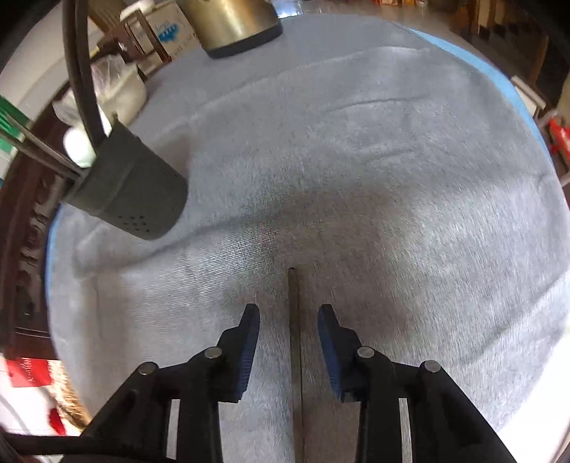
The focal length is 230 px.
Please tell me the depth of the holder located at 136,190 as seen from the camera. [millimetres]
Measured from the camera, the holder located at 136,190 is 173 millimetres away.
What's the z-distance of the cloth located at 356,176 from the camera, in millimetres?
From the viewpoint of this photo, the cloth located at 356,176 is 171 millimetres away.
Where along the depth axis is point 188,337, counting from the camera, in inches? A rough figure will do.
From where the picture was taken, point 188,337 is about 6 inches away.
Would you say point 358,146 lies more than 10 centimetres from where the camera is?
yes
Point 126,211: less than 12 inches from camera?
yes
